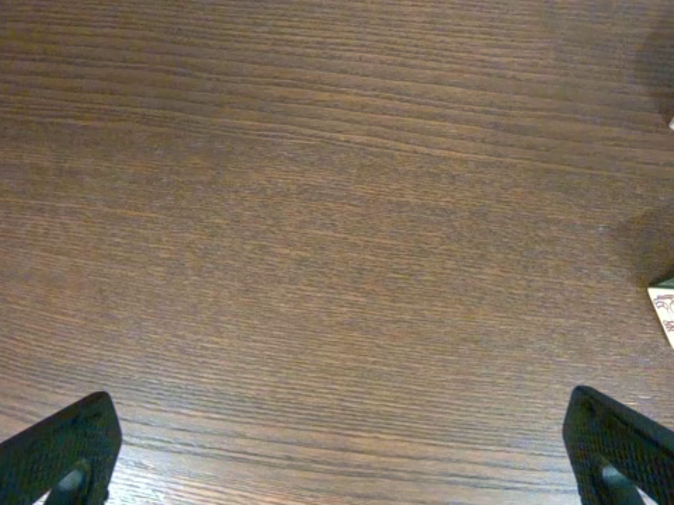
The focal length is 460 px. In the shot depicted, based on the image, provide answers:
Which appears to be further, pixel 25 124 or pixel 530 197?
pixel 25 124

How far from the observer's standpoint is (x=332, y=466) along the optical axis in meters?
0.221

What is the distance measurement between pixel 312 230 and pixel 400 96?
0.265 ft

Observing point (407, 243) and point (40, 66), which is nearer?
point (407, 243)

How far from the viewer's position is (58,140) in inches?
9.74

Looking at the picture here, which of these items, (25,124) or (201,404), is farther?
(25,124)

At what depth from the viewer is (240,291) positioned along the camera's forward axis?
23.1 centimetres

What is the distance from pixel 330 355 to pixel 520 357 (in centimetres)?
9.1

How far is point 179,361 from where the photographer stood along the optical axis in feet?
0.763

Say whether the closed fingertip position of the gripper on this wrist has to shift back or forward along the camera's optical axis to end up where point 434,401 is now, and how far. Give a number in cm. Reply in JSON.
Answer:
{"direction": "forward", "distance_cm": 12.2}

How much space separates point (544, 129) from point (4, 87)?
11.33 inches

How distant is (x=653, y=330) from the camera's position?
0.681 ft

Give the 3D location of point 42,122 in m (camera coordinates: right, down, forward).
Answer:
(-0.160, -0.071, 0.249)

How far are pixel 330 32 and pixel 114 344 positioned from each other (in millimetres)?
196

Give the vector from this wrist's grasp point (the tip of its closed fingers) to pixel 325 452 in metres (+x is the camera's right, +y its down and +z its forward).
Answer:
(-0.007, 0.064, 0.126)

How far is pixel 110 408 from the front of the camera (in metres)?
0.093

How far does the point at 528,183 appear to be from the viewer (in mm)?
218

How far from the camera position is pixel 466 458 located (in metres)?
0.214

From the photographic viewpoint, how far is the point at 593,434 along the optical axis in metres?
0.084

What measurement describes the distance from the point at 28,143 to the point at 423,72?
0.704ft

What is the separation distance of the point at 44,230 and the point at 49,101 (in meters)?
0.071

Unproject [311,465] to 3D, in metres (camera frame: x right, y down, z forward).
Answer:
(-0.013, 0.104, 0.222)

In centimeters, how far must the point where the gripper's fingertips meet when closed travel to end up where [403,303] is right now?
13.1

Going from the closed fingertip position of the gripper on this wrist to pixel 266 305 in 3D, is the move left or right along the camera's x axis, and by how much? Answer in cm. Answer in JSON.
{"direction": "left", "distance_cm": 3.6}

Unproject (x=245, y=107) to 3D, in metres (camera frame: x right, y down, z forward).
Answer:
(-0.047, -0.075, 0.236)
